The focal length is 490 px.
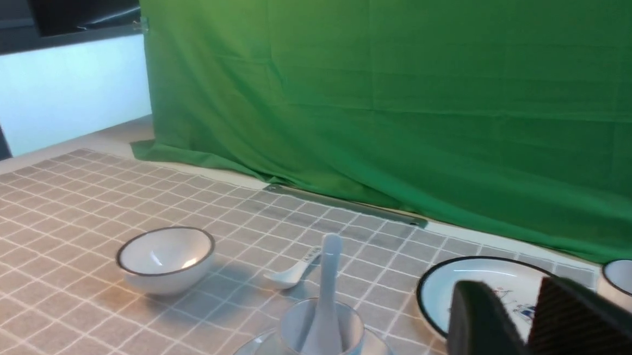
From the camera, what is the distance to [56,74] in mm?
1800

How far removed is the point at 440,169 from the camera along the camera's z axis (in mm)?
749

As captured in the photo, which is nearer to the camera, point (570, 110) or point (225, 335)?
point (225, 335)

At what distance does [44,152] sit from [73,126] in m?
0.880

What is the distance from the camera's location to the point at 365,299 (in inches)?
23.13

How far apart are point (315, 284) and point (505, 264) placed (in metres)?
0.241

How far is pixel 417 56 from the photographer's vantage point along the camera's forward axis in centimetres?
72.4

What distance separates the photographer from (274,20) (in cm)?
83.5

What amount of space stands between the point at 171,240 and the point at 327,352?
31.6cm

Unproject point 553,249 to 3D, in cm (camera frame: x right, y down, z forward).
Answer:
(33.3, 10.1, 68.0)

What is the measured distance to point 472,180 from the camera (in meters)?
0.729

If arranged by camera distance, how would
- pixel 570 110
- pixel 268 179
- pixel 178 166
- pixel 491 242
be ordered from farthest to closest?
pixel 178 166 > pixel 268 179 > pixel 491 242 > pixel 570 110

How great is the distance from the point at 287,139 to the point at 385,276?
350mm

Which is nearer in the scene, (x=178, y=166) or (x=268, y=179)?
(x=268, y=179)

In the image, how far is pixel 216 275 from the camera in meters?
0.641

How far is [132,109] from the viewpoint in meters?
2.088

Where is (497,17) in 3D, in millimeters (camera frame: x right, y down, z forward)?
(242, -212, 654)

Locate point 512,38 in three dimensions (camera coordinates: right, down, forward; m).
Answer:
(0.260, -0.184, 0.652)

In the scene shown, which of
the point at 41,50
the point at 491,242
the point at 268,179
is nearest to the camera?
the point at 491,242

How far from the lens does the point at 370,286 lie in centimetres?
61.0

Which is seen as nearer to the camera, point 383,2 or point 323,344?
point 323,344

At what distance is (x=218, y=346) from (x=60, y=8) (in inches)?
62.37

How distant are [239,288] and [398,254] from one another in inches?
8.67
